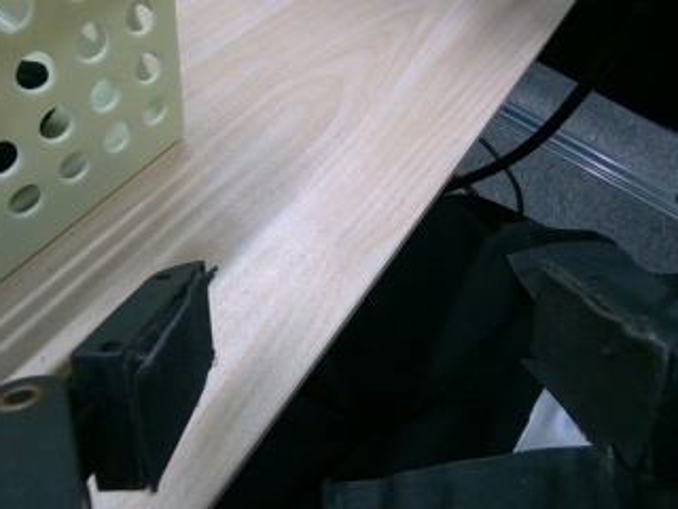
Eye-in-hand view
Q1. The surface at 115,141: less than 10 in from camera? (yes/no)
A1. yes

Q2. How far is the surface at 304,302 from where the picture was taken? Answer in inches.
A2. approx. 5.5 in

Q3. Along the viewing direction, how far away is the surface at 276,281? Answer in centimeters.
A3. approx. 14.3 cm

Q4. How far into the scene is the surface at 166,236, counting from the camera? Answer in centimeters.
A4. approx. 14.4 cm

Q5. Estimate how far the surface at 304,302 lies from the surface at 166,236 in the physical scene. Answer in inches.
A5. approx. 1.9 in

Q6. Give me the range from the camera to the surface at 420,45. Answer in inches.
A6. approx. 8.7 in

